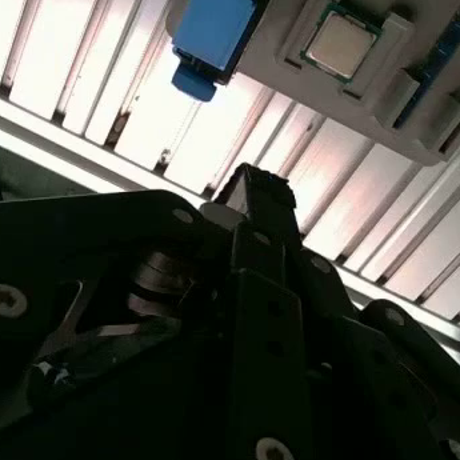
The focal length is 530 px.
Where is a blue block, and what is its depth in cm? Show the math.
Pixel: (218, 15)
Opposite edges: (186, 9), (240, 35)
Span in pixels = √((240 − 186)² + (35 − 9)²) = 60 px
Physical span ≈ 2.1 cm
Distance = focal length × physical span ÷ span in pixels = 530 × 2.1 ÷ 60 = 18.6 cm
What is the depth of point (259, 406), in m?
0.07
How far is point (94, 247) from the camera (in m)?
0.09
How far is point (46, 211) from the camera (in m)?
0.10
